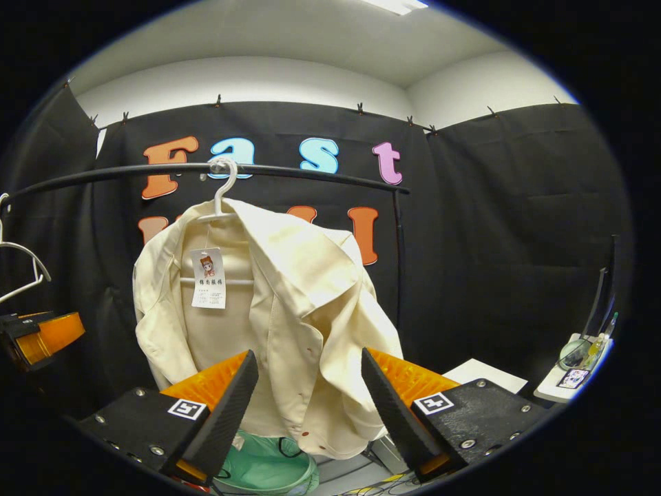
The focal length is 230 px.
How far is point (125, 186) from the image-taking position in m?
0.672

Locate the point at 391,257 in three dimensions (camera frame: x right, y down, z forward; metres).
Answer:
(0.329, 0.059, 1.154)

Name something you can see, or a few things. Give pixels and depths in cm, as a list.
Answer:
- paper tag (208, 277): 27.4 cm
- black rail (204, 169): 26.2 cm
- cream shirt (281, 324): 24.6 cm

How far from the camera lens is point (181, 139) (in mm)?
772

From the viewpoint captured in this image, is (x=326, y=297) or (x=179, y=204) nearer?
(x=326, y=297)

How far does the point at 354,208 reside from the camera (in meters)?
1.075

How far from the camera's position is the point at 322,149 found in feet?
3.301

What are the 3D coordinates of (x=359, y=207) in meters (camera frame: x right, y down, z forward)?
(0.146, -0.229, 1.086)

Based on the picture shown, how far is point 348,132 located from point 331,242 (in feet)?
3.601

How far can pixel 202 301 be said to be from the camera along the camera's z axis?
10.35 inches

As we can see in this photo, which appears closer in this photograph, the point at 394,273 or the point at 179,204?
the point at 179,204

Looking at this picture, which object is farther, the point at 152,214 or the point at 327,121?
the point at 327,121

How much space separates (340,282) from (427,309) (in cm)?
127.5

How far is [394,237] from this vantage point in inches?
45.79

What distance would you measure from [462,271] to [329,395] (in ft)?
4.197

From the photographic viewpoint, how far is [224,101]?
2.788ft

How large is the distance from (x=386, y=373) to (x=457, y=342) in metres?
1.520

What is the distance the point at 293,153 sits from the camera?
3.149 feet
